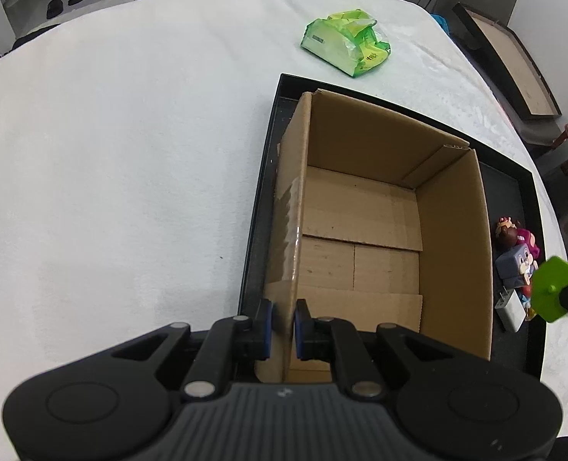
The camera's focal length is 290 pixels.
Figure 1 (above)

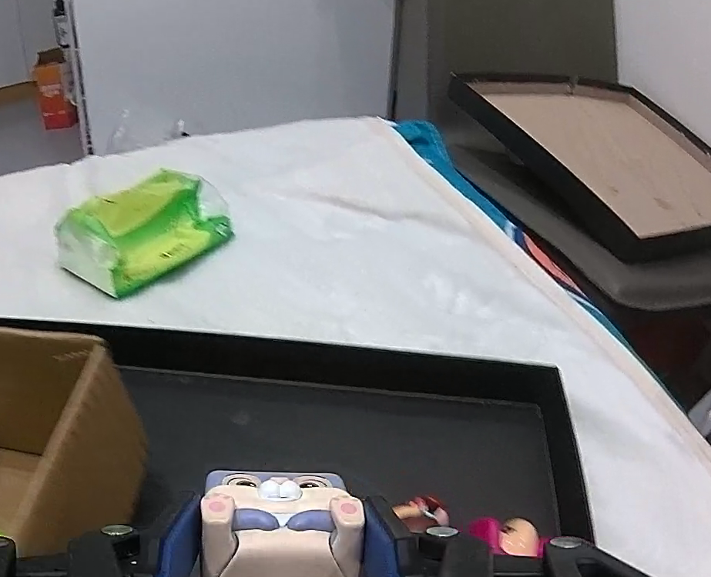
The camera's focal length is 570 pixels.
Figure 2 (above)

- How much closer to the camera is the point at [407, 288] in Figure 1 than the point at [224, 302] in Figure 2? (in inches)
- 7.0 inches.
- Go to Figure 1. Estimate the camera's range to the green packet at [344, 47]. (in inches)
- 12.1 inches.
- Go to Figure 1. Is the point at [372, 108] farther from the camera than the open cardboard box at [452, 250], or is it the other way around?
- The open cardboard box at [452, 250].
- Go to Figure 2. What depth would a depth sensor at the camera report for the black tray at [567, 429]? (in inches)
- 11.9 inches.
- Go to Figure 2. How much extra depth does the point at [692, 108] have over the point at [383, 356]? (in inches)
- 18.3 inches.
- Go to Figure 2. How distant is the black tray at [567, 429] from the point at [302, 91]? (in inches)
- 59.8 inches.
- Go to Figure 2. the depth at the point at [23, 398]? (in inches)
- 9.8 inches.
